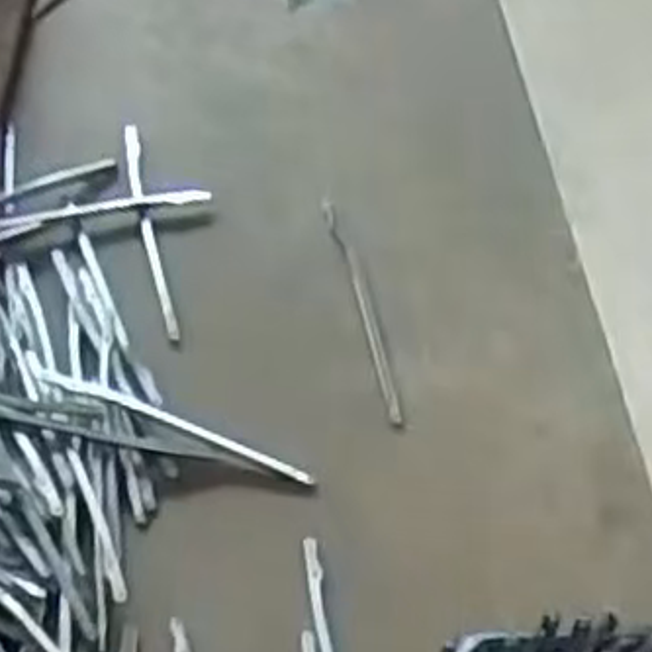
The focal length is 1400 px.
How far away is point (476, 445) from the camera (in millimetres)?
507

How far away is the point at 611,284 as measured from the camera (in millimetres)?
1145

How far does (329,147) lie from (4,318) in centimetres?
14.8

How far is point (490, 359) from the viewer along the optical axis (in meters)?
0.524

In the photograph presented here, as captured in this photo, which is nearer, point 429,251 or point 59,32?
point 429,251

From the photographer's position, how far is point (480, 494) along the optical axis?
0.498 metres

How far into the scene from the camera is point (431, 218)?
55.5cm

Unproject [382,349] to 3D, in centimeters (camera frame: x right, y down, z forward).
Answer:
(2.1, 0.9, 52.7)

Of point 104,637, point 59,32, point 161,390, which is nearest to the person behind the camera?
point 104,637

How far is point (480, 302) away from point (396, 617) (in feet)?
0.421

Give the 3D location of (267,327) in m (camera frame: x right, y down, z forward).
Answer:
(-0.022, 0.001, 0.533)

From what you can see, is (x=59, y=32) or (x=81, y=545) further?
(x=59, y=32)

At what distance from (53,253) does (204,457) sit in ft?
0.355

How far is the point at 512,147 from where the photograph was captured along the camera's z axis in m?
0.569

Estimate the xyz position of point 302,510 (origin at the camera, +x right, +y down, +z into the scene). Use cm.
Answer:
(-0.8, 6.5, 49.6)

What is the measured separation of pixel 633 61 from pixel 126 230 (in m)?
0.853

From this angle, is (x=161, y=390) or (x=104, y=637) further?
(x=161, y=390)

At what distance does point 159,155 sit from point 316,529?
178mm

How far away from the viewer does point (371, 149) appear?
1.890 ft

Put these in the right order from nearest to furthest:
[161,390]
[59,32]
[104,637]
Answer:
[104,637] < [161,390] < [59,32]

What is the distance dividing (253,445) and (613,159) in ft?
2.616

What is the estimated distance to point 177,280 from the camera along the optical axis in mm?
546

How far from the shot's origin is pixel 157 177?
0.574m
